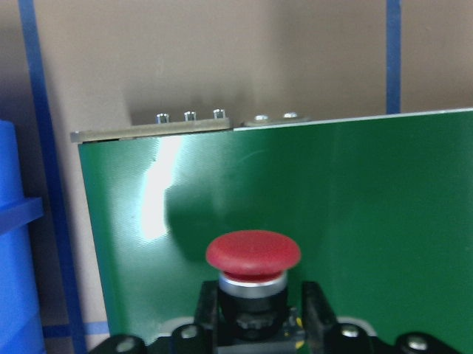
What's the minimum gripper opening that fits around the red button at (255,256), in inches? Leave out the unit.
1.6
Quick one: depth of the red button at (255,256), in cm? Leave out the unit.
14.3
